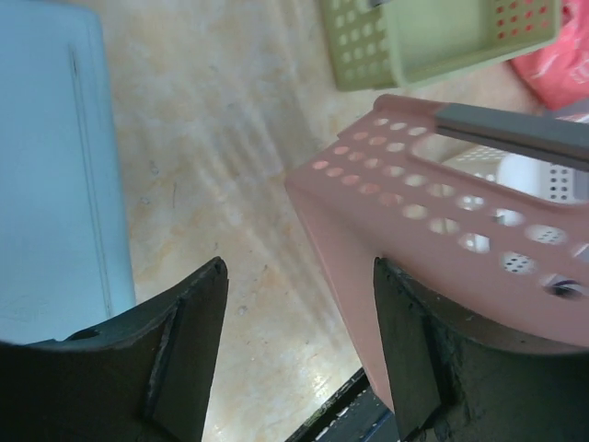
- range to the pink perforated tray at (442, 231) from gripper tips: 5.7 centimeters
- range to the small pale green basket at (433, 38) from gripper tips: 38.1 centimeters
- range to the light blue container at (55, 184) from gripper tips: 11.8 centimeters
